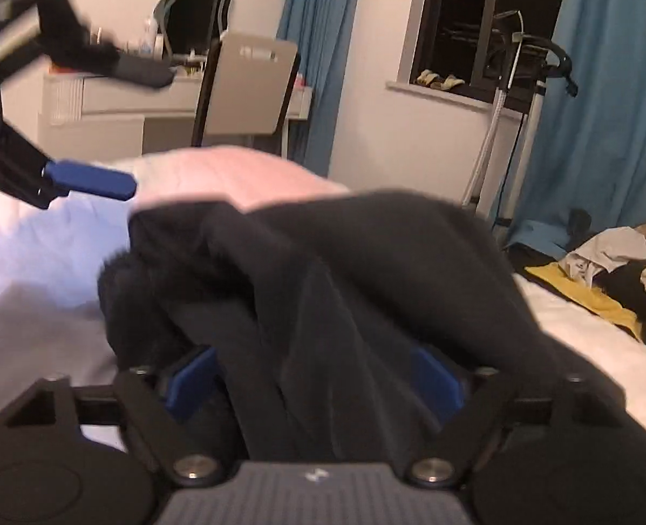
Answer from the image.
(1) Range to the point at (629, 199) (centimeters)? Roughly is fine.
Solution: 105 centimeters.
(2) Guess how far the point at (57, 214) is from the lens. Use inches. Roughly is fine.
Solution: 17 inches.
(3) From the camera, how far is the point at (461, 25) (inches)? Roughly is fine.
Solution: 58 inches.
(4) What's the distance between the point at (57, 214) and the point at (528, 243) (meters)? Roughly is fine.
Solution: 1.20 meters.
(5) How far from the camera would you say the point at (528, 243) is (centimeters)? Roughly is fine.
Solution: 112 centimeters.
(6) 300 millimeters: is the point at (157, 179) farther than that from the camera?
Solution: Yep.
